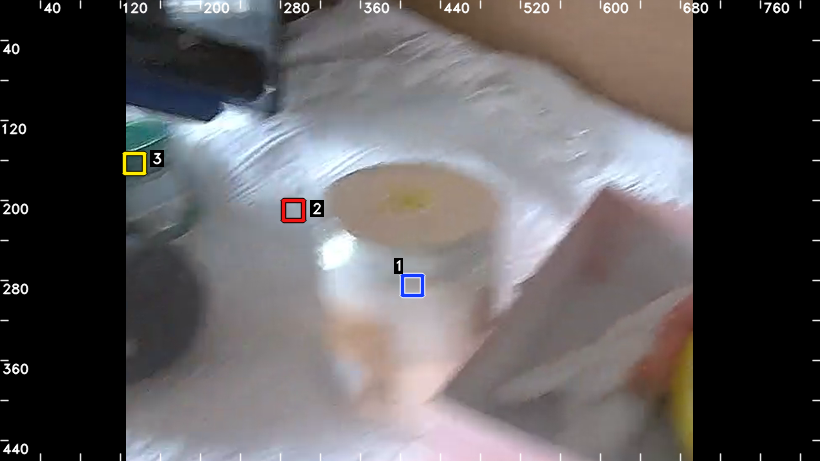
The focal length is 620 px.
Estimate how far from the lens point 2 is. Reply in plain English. 44.3 centimetres.
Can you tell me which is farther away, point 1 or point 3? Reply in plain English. Looks like point 3.
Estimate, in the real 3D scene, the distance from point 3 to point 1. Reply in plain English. Around 23.2 centimetres.
